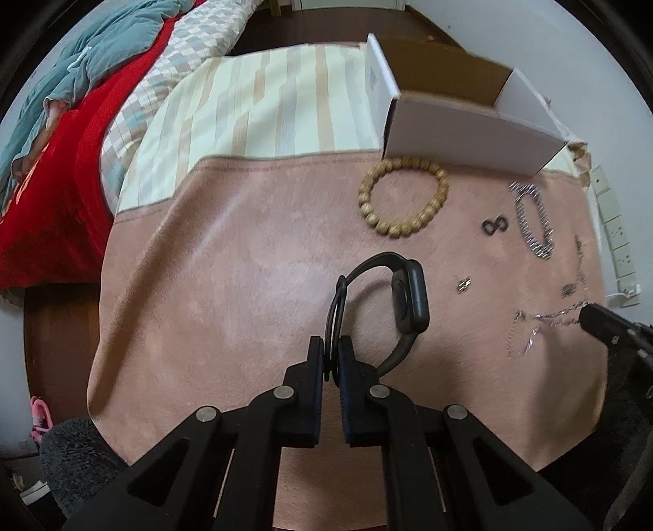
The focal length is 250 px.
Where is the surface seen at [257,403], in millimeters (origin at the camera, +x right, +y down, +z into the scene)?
(-23, 40, 70)

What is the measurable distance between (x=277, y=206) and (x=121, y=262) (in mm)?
168

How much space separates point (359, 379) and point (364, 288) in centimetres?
9.5

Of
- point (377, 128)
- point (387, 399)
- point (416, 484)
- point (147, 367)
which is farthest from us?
point (377, 128)

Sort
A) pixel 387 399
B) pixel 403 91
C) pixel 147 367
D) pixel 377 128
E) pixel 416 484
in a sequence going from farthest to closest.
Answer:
pixel 403 91 > pixel 377 128 > pixel 147 367 > pixel 387 399 > pixel 416 484

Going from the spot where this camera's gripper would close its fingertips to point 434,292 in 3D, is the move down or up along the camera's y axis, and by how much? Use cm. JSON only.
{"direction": "up", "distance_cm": 2.3}

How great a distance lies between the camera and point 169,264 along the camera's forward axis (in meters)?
0.172

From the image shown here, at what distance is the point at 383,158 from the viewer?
195 millimetres

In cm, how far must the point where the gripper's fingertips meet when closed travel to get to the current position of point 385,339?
5.2

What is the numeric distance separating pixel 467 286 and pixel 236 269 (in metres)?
0.174

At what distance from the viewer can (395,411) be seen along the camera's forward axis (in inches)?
2.59

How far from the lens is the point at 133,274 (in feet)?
0.514

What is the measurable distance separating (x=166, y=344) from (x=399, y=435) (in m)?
0.186

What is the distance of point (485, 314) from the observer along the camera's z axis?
16.4cm

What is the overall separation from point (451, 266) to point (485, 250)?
38 mm

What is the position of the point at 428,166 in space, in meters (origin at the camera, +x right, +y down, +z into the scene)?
(0.086, -0.095, 0.189)

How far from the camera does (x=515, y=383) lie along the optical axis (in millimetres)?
149

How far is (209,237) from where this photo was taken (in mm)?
181

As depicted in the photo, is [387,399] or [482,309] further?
[482,309]

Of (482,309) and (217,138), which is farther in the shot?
(217,138)

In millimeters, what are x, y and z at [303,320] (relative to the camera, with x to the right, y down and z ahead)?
(-17, 30, 169)

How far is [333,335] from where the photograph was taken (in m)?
0.116

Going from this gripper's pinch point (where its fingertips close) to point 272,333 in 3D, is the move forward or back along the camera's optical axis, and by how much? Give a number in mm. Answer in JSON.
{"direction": "forward", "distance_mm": 37}

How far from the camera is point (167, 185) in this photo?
19.7 cm

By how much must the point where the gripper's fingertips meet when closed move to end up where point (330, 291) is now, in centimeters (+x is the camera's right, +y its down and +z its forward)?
(0.2, -2.5, 4.2)

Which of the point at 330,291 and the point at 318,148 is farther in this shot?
the point at 318,148

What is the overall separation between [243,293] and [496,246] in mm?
207
